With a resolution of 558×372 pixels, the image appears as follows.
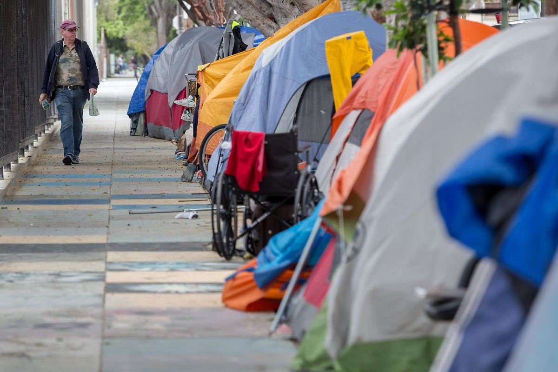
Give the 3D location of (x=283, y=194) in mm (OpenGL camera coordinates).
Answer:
(38, -67, -13336)

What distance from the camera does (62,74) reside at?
26.2m

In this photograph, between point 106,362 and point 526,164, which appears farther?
point 106,362

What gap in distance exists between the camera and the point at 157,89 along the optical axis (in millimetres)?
35750

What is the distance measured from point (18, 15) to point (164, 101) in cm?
872

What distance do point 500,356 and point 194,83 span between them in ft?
75.8

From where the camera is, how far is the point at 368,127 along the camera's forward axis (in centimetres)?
1291

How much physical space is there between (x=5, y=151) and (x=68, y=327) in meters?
12.5

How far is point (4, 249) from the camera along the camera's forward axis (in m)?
14.6

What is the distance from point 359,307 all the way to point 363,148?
1874 millimetres

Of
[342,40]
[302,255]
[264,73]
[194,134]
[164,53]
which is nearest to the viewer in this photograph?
[302,255]

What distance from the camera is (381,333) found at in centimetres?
794

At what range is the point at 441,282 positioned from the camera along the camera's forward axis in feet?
26.0

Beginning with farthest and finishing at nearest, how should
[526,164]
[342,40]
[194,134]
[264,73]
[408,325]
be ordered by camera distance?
[194,134], [264,73], [342,40], [408,325], [526,164]

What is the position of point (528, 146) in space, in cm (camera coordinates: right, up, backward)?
(76, 12, -523)

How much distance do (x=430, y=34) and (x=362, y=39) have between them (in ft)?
17.8

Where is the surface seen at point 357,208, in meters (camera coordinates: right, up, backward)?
(0.43, -0.12, -9.40)

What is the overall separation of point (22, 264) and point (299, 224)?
322cm

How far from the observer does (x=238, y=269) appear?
1255cm

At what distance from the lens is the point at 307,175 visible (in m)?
12.6

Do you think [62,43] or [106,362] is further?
[62,43]

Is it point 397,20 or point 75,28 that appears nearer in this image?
point 397,20

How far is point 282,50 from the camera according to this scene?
18.7m
